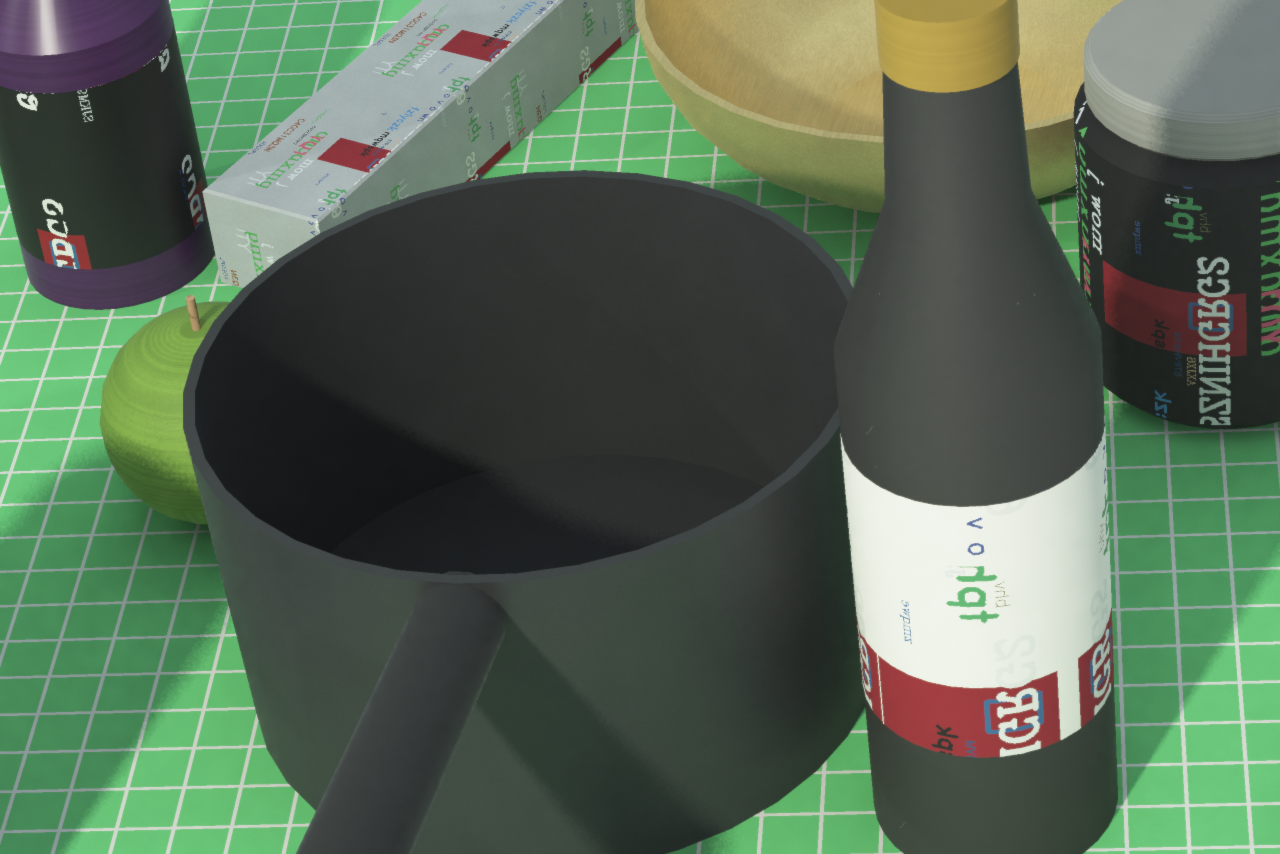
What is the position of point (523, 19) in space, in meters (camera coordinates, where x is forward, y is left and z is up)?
(1.178, 0.036, 0.127)

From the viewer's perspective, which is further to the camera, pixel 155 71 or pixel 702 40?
pixel 702 40

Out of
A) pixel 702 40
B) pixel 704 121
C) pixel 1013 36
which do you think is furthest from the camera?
pixel 702 40

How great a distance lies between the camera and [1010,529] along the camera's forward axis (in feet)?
2.752

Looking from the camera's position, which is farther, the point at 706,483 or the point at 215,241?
the point at 215,241

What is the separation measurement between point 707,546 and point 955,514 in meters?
0.065

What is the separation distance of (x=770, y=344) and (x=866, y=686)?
0.130 metres

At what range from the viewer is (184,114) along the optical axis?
1.121 m

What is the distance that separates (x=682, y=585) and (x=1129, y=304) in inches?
7.84

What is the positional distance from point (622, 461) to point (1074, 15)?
247 millimetres

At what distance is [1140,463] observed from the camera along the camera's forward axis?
102.5cm

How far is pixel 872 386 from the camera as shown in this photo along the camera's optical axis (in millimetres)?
829

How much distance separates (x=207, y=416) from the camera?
94.5cm

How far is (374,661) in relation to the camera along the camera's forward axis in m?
0.889

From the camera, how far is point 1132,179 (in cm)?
98.9

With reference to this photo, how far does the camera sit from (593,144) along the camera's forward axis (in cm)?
118.0

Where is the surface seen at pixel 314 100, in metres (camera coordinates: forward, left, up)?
(1.153, 0.100, 0.100)

